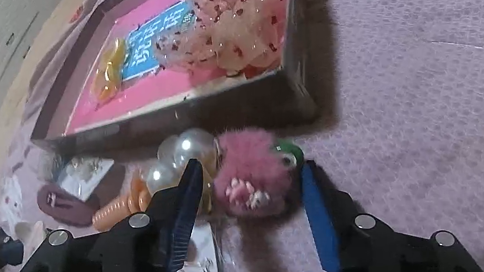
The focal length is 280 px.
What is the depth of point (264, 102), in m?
0.123
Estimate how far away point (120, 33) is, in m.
0.334
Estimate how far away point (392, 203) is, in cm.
9.5
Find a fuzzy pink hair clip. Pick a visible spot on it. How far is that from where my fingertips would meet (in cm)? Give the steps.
Where the fingertips would meet: at (253, 175), depth ≈ 12.9 cm
Fuzzy pink hair clip: at (254, 180), depth ≈ 10.8 cm
Forward = object depth - fingertip depth = 10.8 - 12.9 = -2.1 cm
Right of the fingertips ≈ 0.0 cm
Down from the fingertips ≈ -0.4 cm
Distance = √(forward² + right² + down²) = √((-2.1)² + 0.0² + (-0.4)²) = 2.1 cm
